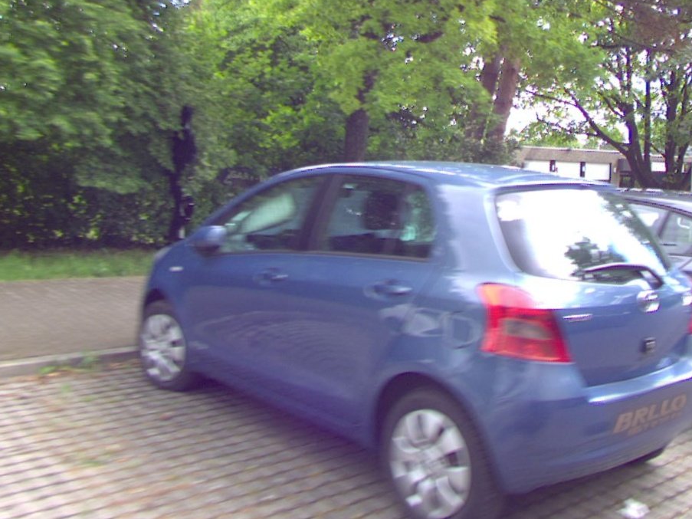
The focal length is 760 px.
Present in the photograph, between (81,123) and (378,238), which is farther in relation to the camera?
(81,123)

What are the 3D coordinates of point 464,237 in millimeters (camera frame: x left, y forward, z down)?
(-499, 3209, -93)

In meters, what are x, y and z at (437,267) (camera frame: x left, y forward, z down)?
(-0.39, 3.22, 0.03)

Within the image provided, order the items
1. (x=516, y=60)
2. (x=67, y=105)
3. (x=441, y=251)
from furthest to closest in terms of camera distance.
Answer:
1. (x=516, y=60)
2. (x=67, y=105)
3. (x=441, y=251)

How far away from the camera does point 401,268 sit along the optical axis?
3.37 meters

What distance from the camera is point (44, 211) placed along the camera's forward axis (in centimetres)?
1307

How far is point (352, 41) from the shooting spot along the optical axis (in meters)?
11.7

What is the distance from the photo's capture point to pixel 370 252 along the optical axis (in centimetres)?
356

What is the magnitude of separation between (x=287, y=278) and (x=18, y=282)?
534 centimetres

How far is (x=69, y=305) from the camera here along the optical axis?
710 centimetres

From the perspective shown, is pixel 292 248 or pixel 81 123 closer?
pixel 292 248

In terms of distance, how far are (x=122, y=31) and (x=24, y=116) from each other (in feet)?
5.78

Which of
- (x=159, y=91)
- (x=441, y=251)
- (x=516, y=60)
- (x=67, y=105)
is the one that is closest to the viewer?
(x=441, y=251)

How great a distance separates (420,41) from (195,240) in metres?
7.92

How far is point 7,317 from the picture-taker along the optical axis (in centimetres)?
648

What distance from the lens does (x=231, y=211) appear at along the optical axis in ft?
15.1

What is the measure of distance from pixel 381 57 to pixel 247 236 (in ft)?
24.5

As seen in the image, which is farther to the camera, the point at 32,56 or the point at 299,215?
the point at 32,56

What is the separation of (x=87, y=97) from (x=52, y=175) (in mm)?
4173

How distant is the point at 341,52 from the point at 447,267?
8849 millimetres

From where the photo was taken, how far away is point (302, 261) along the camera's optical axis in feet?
12.6

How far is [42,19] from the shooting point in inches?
317

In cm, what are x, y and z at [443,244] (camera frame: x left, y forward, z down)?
(-42, 323, -7)
